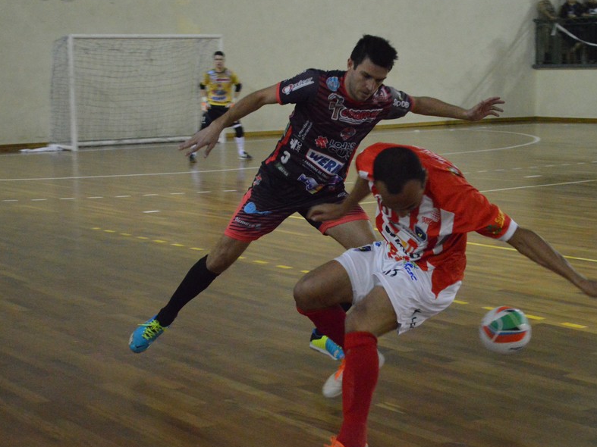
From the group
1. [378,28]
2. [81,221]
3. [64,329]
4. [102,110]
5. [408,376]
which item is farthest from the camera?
[378,28]

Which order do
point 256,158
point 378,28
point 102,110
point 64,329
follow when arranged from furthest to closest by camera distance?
1. point 378,28
2. point 102,110
3. point 256,158
4. point 64,329

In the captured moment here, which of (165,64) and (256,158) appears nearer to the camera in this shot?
(256,158)

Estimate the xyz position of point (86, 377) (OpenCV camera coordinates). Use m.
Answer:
(-0.99, 0.72, 4.34)

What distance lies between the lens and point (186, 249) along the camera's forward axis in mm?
7741

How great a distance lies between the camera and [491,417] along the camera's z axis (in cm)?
373

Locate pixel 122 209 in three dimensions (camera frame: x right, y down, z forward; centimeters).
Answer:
(-193, -15, 1016)

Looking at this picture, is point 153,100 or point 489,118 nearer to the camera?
point 153,100

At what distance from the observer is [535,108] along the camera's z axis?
26.0 metres

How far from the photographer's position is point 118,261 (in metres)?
7.22

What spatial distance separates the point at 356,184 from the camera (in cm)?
402

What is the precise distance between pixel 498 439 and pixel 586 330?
1754 millimetres

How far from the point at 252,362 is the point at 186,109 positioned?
16.3m

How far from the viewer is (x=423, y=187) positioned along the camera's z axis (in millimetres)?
3380

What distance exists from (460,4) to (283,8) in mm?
5529

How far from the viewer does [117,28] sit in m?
19.2

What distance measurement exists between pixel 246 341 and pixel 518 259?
9.98ft

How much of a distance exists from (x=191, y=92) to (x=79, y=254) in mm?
13235

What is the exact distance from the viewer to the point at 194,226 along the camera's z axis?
29.2ft

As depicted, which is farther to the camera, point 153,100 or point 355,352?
point 153,100

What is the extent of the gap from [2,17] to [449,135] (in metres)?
9.70

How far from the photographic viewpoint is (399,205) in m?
3.38

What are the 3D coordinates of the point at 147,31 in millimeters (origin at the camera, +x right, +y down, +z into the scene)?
(-3200, -4078, 19626)
